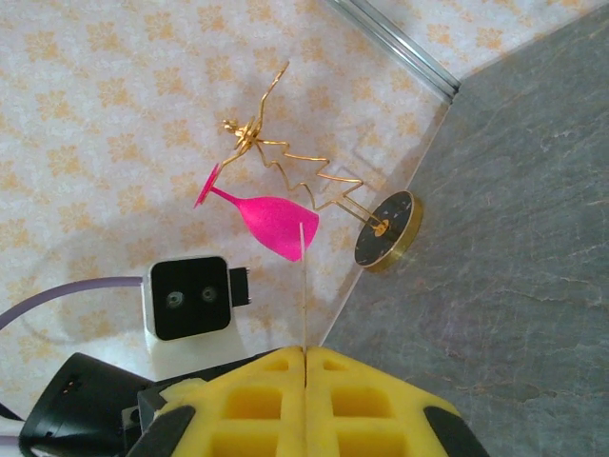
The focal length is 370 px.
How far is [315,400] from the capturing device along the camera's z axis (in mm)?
65

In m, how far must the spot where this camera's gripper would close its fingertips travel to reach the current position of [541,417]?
0.282

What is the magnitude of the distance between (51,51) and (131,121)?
6.31 inches

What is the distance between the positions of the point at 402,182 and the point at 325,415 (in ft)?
2.364

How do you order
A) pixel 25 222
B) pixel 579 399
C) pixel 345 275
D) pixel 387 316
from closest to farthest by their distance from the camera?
pixel 579 399, pixel 387 316, pixel 25 222, pixel 345 275

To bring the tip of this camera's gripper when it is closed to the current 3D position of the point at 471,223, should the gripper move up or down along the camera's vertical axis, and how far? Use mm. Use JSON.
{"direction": "up", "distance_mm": 38}

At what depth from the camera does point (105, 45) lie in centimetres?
62.9

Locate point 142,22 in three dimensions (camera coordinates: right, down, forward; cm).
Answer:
(-29.0, -35.5, 64.4)

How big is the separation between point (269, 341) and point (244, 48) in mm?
558

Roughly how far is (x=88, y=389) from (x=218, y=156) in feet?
1.693

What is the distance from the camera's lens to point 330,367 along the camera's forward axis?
0.265ft

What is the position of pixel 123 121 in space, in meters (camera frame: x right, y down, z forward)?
(-0.321, -0.180, 0.640)

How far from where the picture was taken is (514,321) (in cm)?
34.8

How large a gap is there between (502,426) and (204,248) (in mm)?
531

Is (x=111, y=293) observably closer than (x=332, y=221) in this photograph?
Yes

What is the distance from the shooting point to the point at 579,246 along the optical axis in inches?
13.04

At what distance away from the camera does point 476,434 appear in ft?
1.046

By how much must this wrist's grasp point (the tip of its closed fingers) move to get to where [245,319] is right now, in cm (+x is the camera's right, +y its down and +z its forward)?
(-12.0, 14.2, 61.0)

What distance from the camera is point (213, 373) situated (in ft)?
0.600

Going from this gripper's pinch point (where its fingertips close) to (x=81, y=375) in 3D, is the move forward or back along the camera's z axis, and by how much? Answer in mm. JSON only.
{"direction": "forward", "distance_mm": 134}

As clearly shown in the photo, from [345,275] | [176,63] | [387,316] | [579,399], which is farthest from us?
[345,275]

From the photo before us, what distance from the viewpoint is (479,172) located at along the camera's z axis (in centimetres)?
52.4

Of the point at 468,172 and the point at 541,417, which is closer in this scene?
the point at 541,417

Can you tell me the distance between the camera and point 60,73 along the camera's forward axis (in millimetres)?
611

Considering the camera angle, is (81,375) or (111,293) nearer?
(81,375)

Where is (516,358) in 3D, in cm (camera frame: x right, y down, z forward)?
(18.4, 11.8, 32.6)

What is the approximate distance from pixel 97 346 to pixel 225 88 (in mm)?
507
